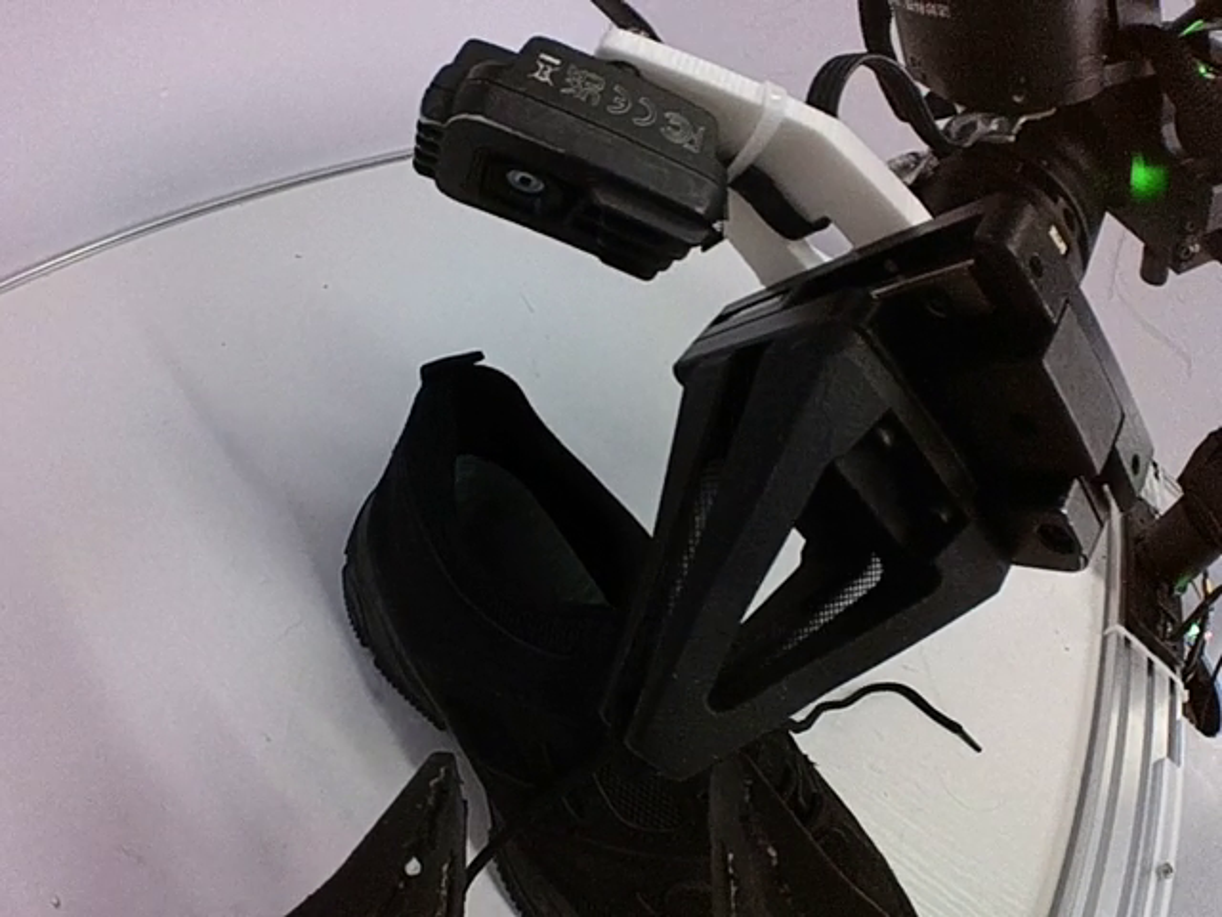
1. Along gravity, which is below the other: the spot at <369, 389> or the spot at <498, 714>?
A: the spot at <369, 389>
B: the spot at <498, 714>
A
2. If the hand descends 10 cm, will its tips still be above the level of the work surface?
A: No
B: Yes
B
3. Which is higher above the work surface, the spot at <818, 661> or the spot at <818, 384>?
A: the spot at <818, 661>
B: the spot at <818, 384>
B
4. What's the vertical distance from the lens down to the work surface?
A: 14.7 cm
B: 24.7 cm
B
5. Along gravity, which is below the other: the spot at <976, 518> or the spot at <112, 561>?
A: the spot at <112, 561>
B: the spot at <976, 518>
A
